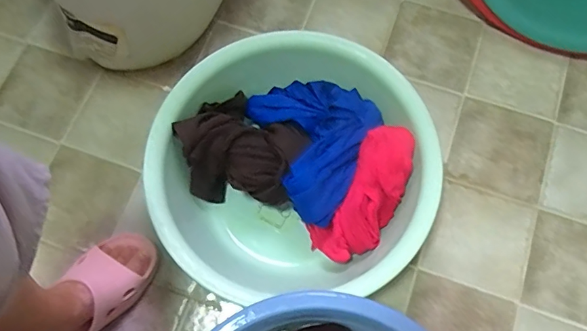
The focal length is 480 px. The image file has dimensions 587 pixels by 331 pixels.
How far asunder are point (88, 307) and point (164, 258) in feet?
0.421

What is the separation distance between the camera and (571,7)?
2.645ft

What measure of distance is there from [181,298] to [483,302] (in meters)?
0.441

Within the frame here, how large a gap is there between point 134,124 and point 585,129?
2.434 feet

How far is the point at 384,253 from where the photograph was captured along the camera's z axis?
0.619 meters

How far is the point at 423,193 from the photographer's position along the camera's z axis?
62.1cm

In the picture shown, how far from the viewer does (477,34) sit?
0.844 m

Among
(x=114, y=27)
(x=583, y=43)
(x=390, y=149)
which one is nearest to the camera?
(x=390, y=149)

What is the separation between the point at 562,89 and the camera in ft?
2.628

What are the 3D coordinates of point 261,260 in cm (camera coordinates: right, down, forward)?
(-4.8, 14.3, 71.6)

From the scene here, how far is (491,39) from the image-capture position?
33.08 inches

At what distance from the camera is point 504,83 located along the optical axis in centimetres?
81.2

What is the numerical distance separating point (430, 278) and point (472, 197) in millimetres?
148

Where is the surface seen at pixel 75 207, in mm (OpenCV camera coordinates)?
(-341, 66, 743)

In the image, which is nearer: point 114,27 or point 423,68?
point 114,27

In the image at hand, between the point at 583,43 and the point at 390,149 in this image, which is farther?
the point at 583,43

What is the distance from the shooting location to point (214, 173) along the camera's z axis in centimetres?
68.6

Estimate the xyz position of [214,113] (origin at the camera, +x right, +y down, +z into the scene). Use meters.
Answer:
(-0.115, -0.075, 0.692)

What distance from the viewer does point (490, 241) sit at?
723 millimetres

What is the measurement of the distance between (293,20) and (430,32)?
0.246 metres

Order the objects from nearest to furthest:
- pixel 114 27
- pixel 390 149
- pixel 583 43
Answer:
pixel 390 149 → pixel 114 27 → pixel 583 43

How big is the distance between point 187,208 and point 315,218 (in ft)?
0.621
